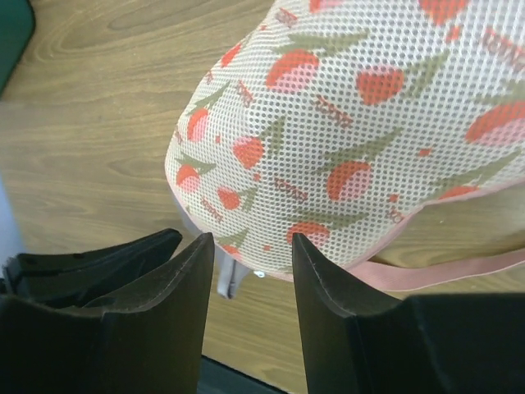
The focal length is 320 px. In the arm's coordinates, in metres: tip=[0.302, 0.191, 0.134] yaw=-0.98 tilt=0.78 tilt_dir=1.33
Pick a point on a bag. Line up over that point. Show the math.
Bag: at (353, 115)
Spot straight below the gripper: (308, 204)
Error right in the picture ~ 0.024 m
Error up in the picture ~ 0.054 m
Picture right, in the arm's axes = (cos(yaw), sin(yaw)) = (cos(-0.98), sin(-0.98)) = (0.557, -0.830)
Picture up, in the arm's axes = (-sin(yaw), cos(yaw)) = (0.830, 0.557)
Move = error right * picture right + error up * picture up = 0.024 * (0.557, -0.830) + 0.054 * (0.830, 0.557) = (0.058, 0.010) m
New position = tip + move = (0.302, 0.191) + (0.058, 0.010) = (0.360, 0.201) m
Length of the move = sqrt(0.058**2 + 0.010**2) = 0.059 m
Lined up before moving (within 0.02 m)? 0.059 >= 0.02, so no
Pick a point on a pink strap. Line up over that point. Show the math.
Pink strap: at (387, 278)
Spot straight below the gripper: (308, 204)
Error right in the picture ~ 0.039 m
Error up in the picture ~ -0.073 m
Picture right, in the arm's axes = (cos(yaw), sin(yaw)) = (cos(-0.98), sin(-0.98)) = (0.557, -0.830)
Picture up, in the arm's axes = (-sin(yaw), cos(yaw)) = (0.830, 0.557)
Move = error right * picture right + error up * picture up = 0.039 * (0.557, -0.830) + (-0.073) * (0.830, 0.557) = (-0.039, -0.073) m
New position = tip + move = (0.302, 0.191) + (-0.039, -0.073) = (0.263, 0.118) m
Length of the move = sqrt((-0.039)**2 + (-0.073)**2) = 0.083 m
Lined up before moving (within 0.02 m)? 0.083 >= 0.02, so no
